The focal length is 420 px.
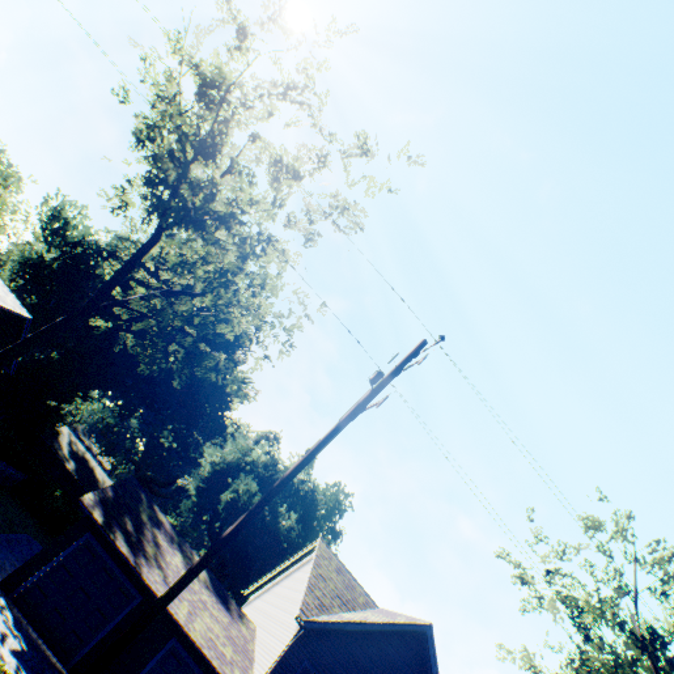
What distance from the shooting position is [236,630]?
820 inches

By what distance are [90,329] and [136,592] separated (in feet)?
90.1

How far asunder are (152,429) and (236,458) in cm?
3254

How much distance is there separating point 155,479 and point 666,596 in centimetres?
8072

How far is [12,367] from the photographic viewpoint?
1104 inches

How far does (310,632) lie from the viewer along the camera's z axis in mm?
19683

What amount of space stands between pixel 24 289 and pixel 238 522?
41978mm

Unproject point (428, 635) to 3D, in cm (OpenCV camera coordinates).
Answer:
(466, 1498, 2127)

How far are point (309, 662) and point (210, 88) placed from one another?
2479cm

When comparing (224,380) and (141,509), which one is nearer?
(141,509)

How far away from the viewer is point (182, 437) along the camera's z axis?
5096cm

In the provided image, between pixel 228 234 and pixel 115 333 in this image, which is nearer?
pixel 228 234

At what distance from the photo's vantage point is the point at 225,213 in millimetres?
14419

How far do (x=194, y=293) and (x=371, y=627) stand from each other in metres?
18.1

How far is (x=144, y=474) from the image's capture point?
81160 mm

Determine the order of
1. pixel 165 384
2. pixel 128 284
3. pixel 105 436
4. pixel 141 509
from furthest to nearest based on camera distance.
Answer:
pixel 105 436 > pixel 165 384 > pixel 128 284 > pixel 141 509

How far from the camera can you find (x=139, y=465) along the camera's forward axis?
261 feet

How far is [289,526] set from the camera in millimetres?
54747

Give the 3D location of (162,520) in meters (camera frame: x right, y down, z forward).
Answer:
(-9.09, 9.61, 22.81)

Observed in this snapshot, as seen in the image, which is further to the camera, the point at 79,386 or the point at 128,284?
the point at 79,386

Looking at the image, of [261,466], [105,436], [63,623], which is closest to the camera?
[63,623]

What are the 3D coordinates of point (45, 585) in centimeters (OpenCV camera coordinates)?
(-1110, 948, 1687)

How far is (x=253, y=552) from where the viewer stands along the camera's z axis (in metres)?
48.9
